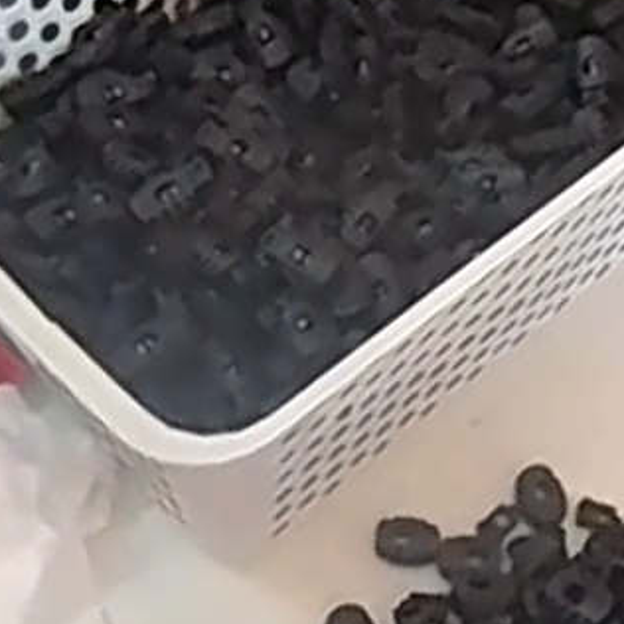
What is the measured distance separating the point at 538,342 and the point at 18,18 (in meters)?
0.22

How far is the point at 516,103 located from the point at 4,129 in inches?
7.36

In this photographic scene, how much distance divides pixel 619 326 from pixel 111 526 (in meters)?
0.20

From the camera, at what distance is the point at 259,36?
1.846ft

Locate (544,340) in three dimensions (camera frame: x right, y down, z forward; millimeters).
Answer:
(86, 11, 545)

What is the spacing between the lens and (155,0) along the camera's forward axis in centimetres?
57.2

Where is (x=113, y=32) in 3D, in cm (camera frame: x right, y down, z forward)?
(-7.3, -10.3, 55.2)

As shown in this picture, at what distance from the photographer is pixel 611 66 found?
559mm

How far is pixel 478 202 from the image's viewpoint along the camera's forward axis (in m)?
0.52

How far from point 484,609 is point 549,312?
0.386 ft

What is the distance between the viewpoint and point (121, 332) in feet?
1.54

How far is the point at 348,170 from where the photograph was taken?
534 mm

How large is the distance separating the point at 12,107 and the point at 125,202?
0.08 metres

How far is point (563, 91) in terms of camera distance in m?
0.55

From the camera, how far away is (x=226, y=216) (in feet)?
1.64

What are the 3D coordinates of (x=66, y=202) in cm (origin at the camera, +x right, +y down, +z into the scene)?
(-8.3, -3.7, 51.0)

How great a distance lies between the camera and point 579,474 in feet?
1.71

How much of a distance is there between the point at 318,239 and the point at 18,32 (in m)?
0.14
